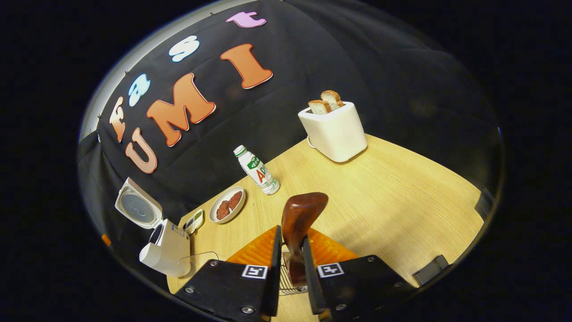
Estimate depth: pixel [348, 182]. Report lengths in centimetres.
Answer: approx. 31.8 centimetres
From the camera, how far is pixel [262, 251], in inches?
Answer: approx. 3.6 inches
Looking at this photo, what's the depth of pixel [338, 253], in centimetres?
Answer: approx. 8.4 centimetres
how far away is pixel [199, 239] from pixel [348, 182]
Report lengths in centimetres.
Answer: approx. 60.7 centimetres
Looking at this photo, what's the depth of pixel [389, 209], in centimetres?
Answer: approx. 20.0 centimetres
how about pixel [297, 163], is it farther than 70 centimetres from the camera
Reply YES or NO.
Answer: NO
